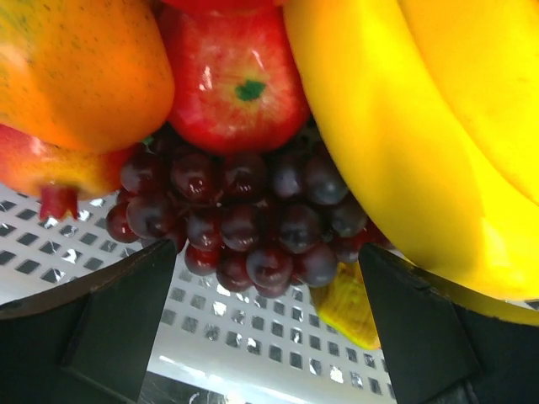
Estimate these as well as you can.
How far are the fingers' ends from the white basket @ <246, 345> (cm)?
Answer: around 5 centimetres
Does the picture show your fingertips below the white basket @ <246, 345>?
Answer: no
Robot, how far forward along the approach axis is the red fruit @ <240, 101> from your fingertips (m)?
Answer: around 0.03 metres
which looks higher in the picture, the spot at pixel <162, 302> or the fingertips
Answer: the fingertips
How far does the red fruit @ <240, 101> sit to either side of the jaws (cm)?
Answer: 1 centimetre to the left
